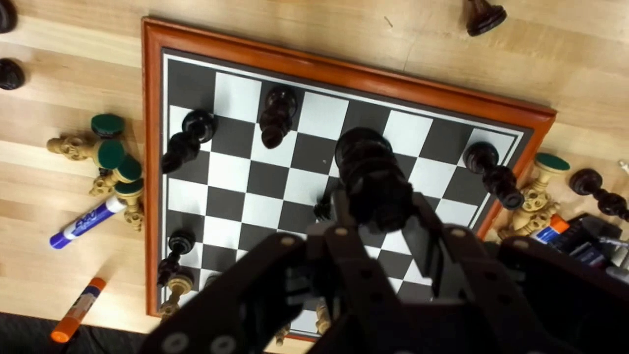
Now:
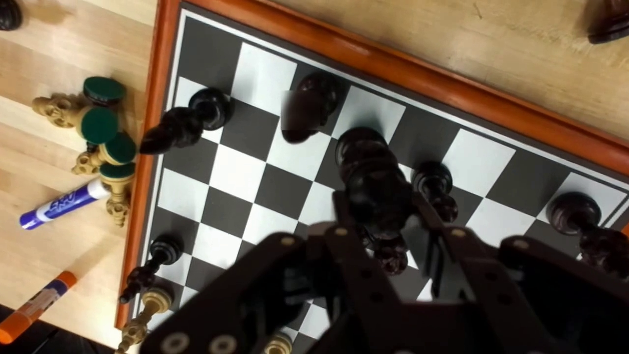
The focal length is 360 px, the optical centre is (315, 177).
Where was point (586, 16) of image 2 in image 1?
[465, 14]
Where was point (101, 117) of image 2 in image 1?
[111, 147]
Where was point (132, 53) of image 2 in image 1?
[125, 91]
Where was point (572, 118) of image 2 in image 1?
[470, 88]
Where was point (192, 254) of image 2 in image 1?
[203, 242]
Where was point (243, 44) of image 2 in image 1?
[217, 73]
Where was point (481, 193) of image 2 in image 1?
[415, 154]
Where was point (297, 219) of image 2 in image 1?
[282, 198]
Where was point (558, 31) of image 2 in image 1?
[448, 28]
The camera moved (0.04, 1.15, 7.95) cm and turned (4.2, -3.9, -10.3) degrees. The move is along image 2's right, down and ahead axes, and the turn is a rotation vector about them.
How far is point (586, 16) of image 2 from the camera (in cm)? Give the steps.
Match in image 1: (465, 14)
Lens distortion: small
Corrected for the turn = (465, 14) rotated by (-4.2, 3.9, 10.3) degrees = (515, 71)
Parallax in x = 515 - 586 = -71 px
Pixels from centre = 515 - 315 = 200 px
Depth = (focal length * move right - pixels from centre * move ahead) / parallax = (360 * 0.04 - 200 * 7.95) / (-71) = (14.4 - 1590) / (-71) = -1575.6 / (-71) = 22.2 cm
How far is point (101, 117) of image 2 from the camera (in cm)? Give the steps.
Match in image 1: (111, 147)
Lens distortion: small
Corrected for the turn = (111, 147) rotated by (-4.2, 3.9, 10.3) degrees = (149, 142)
Parallax in x = 149 - 101 = 48 px
Pixels from centre = 149 - 315 = -166 px
Depth = (focal length * move right - pixels from centre * move ahead) / parallax = (360 * 0.04 - (-166) * 7.95) / 48 = (14.4 - (-1319.7)) / 48 = 1334.1 / 48 = 27.8 cm
